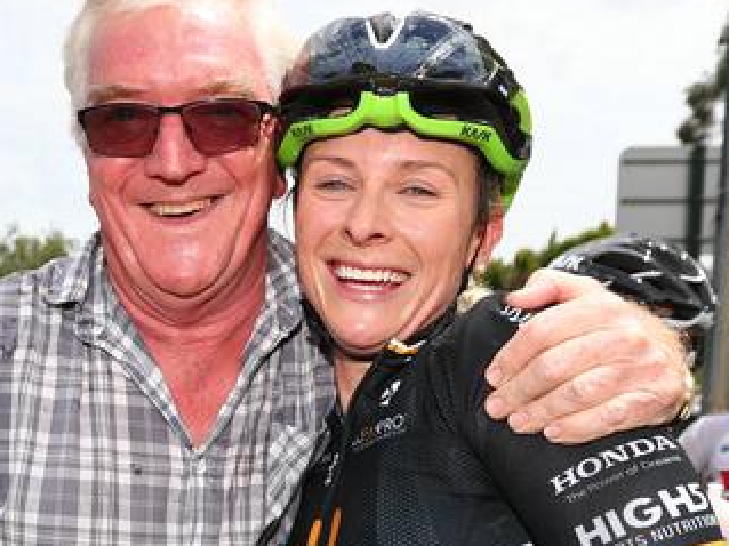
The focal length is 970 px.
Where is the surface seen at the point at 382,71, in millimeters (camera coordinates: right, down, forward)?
(30, -324, 1583)

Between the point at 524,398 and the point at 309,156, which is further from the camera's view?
the point at 309,156

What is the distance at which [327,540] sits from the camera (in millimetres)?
1384

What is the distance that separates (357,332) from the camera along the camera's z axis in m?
1.58

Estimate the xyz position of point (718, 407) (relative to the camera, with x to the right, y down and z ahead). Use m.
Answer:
(2.07, 0.79, 5.65)

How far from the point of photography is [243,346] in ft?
6.14

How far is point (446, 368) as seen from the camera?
1326 millimetres

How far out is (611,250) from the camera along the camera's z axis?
2.08m

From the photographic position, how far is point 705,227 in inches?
240

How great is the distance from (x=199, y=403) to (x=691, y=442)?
3761 millimetres

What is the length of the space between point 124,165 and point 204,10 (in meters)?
0.32

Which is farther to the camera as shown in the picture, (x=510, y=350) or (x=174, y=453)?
(x=174, y=453)

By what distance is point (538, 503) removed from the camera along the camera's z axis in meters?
1.13

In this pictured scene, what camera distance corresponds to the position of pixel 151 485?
164cm

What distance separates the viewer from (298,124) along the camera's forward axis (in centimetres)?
165

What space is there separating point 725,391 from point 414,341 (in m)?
4.58

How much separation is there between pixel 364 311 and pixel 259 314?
383mm

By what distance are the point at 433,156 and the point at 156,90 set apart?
0.54 m

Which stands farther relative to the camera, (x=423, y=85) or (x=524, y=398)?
(x=423, y=85)

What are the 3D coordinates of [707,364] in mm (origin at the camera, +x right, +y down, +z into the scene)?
(2069, 553, 5841)

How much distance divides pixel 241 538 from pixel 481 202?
2.32 feet
